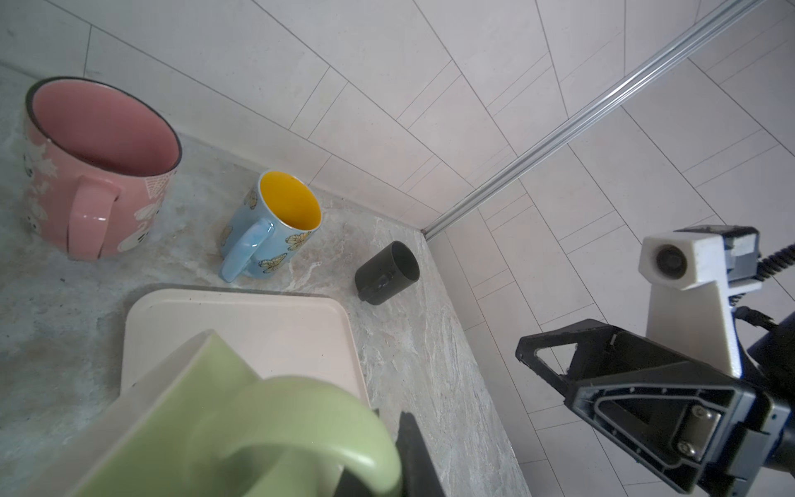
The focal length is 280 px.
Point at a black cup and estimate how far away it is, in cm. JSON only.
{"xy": [385, 275], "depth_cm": 47.4}
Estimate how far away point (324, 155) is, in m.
0.55
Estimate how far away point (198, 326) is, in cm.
30.0
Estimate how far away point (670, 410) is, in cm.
16.3
